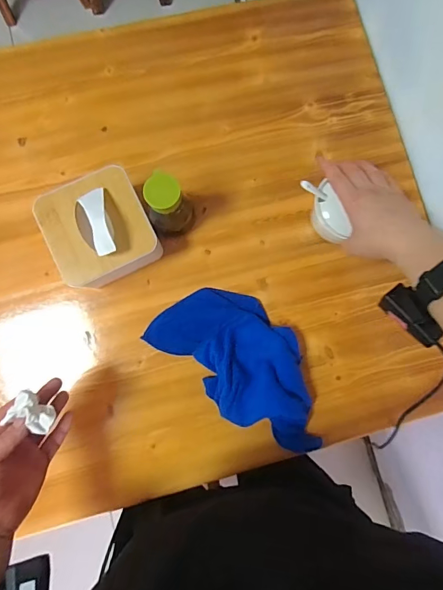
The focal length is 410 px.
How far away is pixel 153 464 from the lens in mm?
583

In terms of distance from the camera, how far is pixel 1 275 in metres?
0.598

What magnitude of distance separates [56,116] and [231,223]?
0.308m

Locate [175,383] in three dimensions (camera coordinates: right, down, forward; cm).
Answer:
(-6.4, 12.0, 59.4)

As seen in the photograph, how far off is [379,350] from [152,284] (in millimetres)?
340

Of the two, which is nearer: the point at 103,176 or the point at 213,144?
the point at 103,176

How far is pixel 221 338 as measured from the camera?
577 millimetres

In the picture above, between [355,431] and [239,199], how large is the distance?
1.209ft

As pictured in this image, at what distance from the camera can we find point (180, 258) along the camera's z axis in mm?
602

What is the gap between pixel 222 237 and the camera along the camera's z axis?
1.982ft

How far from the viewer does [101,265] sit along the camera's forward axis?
0.517 m

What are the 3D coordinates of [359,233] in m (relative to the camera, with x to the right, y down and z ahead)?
(0.163, -0.074, 0.475)

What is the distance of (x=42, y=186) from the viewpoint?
0.607m

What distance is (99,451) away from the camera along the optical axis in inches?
23.09

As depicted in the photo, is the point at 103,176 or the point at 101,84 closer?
the point at 103,176

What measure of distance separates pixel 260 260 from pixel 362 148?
0.234 meters

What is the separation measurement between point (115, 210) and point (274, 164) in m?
0.248

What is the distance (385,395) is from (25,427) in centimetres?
45.7

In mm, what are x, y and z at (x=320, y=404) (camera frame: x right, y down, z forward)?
(138, 149, 586)

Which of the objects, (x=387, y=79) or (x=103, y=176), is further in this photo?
(x=387, y=79)

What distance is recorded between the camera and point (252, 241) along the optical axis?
1.986 ft
